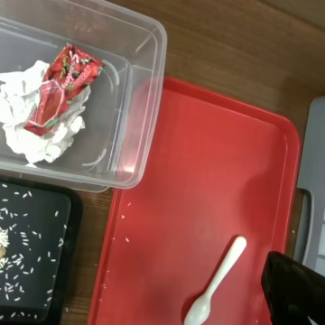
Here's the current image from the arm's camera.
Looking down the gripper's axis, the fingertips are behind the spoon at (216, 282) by 24 cm.
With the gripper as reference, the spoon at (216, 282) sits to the right.
